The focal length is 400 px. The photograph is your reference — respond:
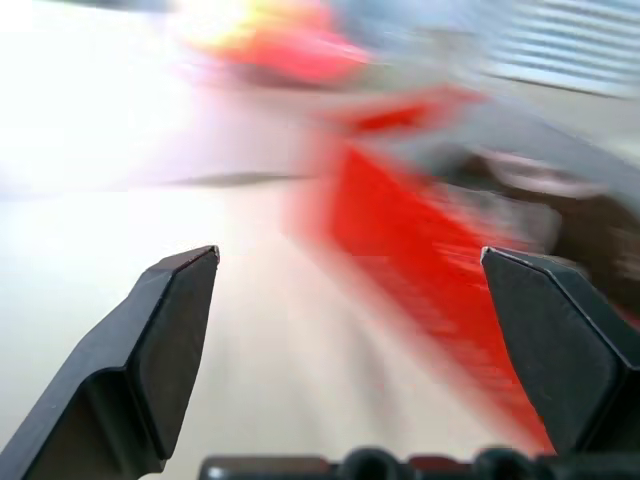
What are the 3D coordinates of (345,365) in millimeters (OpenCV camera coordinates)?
(10, 49, 156)

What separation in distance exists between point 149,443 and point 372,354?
0.359 ft

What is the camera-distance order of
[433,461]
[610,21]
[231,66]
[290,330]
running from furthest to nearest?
[610,21], [231,66], [290,330], [433,461]

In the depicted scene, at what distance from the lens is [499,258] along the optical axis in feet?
0.32

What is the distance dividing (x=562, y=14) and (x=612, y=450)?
0.45 meters

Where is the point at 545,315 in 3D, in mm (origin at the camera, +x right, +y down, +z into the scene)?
(44, 14, 76)

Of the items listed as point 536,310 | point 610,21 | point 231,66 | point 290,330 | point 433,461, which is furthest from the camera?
point 610,21

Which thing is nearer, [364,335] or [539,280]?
[539,280]

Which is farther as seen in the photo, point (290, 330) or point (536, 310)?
point (290, 330)

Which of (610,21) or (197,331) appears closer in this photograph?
(197,331)

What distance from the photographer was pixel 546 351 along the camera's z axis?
0.246ft

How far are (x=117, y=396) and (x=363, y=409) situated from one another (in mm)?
104

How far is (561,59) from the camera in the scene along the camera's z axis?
0.41 m

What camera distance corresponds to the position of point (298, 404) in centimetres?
13.9

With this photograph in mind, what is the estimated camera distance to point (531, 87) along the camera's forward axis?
0.42 meters

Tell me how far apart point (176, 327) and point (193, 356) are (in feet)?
0.04

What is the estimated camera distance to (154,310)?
6.8cm

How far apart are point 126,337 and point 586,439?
3.02 inches

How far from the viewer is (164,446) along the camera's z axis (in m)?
0.07

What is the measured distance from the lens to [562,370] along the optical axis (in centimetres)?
7.0

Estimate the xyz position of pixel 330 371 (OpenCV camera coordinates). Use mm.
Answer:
(4, 51, 153)

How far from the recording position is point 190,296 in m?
0.08
